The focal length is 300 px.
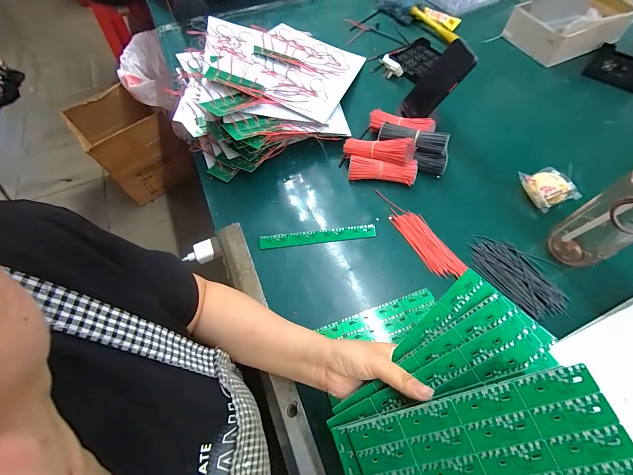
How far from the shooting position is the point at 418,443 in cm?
24.4

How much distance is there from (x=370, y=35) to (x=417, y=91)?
0.941 feet

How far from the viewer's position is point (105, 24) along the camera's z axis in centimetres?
156.5

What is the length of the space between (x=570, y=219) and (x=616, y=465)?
0.360 metres

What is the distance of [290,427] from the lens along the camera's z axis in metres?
0.352

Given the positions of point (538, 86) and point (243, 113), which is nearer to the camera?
point (243, 113)

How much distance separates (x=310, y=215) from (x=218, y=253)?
0.189 metres

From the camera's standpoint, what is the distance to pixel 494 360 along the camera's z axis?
0.271 m

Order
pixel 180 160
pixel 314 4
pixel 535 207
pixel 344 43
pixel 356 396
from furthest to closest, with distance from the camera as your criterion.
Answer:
pixel 180 160 → pixel 314 4 → pixel 344 43 → pixel 535 207 → pixel 356 396

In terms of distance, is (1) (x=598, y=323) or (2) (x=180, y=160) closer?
(1) (x=598, y=323)

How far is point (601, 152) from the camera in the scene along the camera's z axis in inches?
22.79

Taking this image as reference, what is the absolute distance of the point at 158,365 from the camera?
9.04 inches

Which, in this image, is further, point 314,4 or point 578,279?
point 314,4

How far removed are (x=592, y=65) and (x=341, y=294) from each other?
0.793 meters

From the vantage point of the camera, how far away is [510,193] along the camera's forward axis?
1.752ft

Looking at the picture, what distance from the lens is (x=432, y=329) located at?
1.002 ft

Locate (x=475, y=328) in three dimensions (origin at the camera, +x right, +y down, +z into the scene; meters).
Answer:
(0.153, 0.088, 0.286)

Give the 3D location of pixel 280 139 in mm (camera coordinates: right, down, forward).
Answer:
(-66, -180, 544)

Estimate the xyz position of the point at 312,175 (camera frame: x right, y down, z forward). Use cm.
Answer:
(-0.8, -11.8, 56.4)

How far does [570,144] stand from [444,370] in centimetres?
59.1

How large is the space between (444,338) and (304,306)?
0.205 m

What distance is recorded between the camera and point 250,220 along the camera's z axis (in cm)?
51.2

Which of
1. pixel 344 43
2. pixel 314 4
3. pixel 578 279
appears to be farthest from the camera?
pixel 314 4
